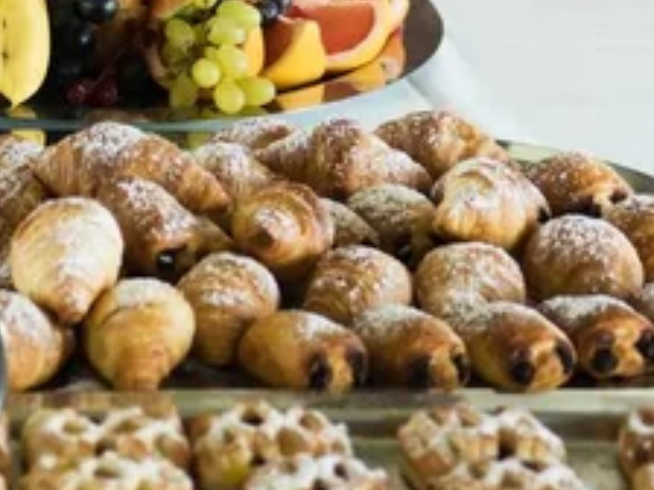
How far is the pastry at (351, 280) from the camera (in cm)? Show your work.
Edge pixels: (305, 286), (412, 286)
True size ≈ 5.2 cm
Apparent size = 412 − 305 = 107 px
Focal length ≈ 3850 px
Depth = focal length × true size ÷ apparent size = 3850 × 5.2 ÷ 107 = 187.1 cm
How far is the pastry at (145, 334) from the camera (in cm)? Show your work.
Edge pixels: (138, 277), (138, 391)
True size ≈ 5.3 cm
Apparent size = 391 − 277 = 114 px
Depth = focal length × true size ÷ apparent size = 3850 × 5.3 ÷ 114 = 179.0 cm
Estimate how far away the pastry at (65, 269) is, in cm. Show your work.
Edge pixels: (69, 196), (69, 326)
True size ≈ 6.1 cm
Apparent size = 326 − 196 = 130 px
Depth = focal length × true size ÷ apparent size = 3850 × 6.1 ÷ 130 = 180.7 cm
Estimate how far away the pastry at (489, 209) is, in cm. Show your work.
Edge pixels: (435, 204), (545, 204)
True size ≈ 5.7 cm
Apparent size = 545 − 435 = 110 px
Depth = focal length × true size ÷ apparent size = 3850 × 5.7 ÷ 110 = 199.5 cm
